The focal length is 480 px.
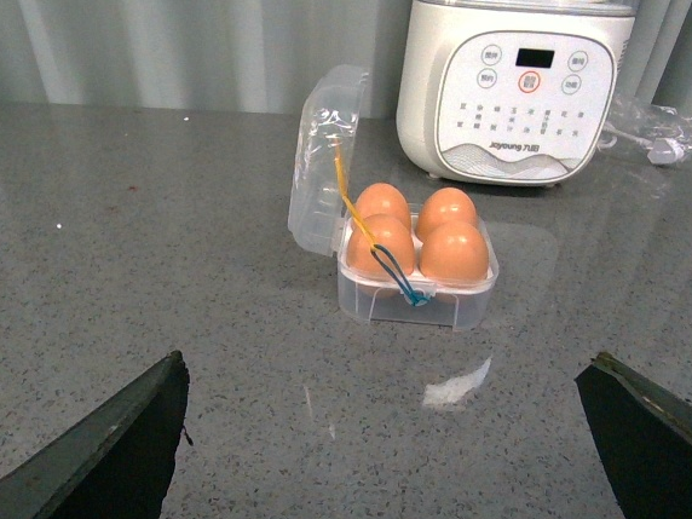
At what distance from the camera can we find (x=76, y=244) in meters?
0.373

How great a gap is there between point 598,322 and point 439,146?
218 millimetres

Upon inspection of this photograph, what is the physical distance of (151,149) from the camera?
567 mm

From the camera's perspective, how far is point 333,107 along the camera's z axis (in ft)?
0.843

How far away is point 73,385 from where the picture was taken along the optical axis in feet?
0.817

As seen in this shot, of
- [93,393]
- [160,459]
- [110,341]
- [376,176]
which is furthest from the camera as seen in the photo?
[376,176]

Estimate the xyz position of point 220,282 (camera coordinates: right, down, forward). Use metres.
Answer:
(-0.088, 0.016, 0.337)

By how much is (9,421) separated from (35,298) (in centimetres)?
10.7

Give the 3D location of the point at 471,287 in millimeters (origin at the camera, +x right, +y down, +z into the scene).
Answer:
(75, 17, 289)

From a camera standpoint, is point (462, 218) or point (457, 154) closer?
point (462, 218)

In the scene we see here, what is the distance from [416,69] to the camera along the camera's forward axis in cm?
47.1

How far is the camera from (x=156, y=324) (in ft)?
0.965

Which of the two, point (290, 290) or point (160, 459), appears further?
point (290, 290)

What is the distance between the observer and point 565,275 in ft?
1.220

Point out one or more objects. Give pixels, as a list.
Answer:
- blue-and-yellow cord (365, 230)

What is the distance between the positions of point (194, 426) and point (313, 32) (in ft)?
1.977

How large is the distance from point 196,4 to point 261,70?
4.73 inches

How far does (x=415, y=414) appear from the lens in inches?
9.65
